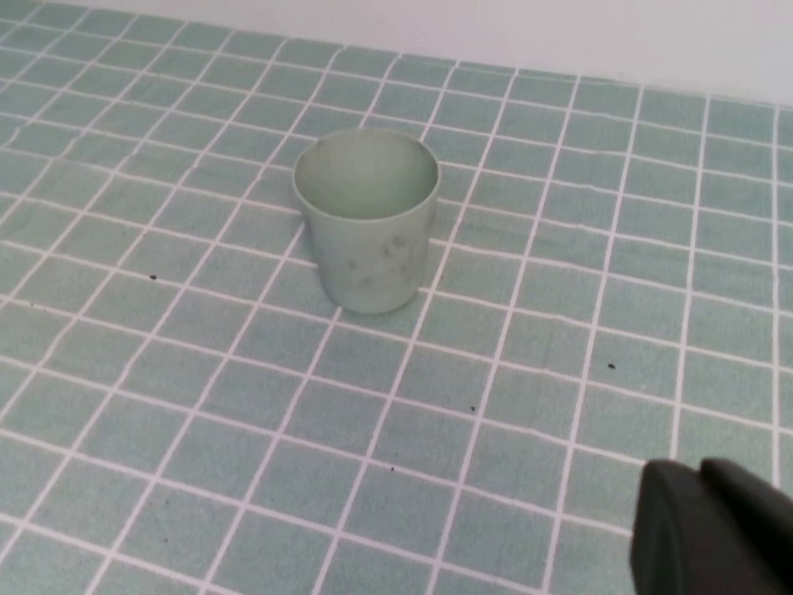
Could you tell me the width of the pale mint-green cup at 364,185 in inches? 2.7 in
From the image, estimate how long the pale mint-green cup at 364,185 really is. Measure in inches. 4.1 in
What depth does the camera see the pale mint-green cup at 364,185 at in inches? 17.2 in
